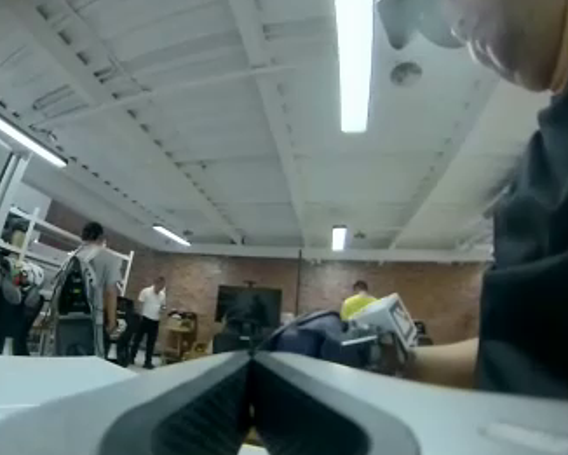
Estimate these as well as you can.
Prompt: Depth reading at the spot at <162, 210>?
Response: roughly 4.25 m

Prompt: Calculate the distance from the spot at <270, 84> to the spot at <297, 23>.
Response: roughly 0.49 m

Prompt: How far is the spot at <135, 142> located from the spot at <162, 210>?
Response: roughly 2.11 m

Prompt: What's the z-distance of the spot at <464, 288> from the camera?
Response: roughly 4.46 m

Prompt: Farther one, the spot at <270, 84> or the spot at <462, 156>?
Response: the spot at <462, 156>

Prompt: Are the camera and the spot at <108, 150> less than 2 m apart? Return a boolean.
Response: false

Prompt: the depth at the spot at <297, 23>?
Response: roughly 1.42 m

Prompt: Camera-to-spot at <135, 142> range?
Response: roughly 2.31 m

